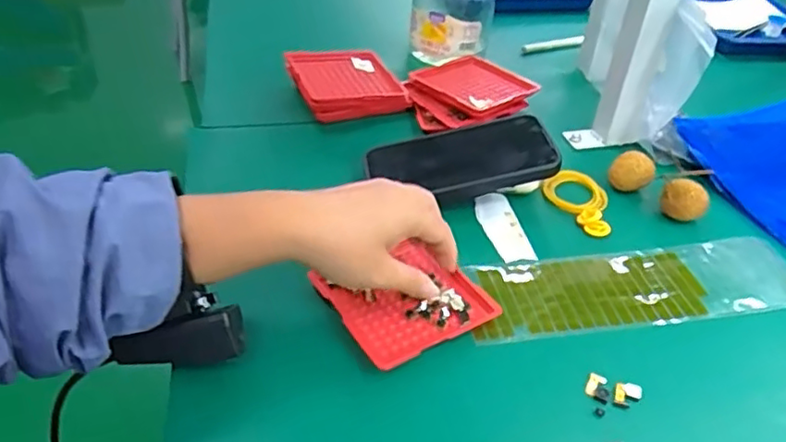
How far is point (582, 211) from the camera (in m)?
0.52
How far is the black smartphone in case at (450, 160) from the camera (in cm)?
52.3
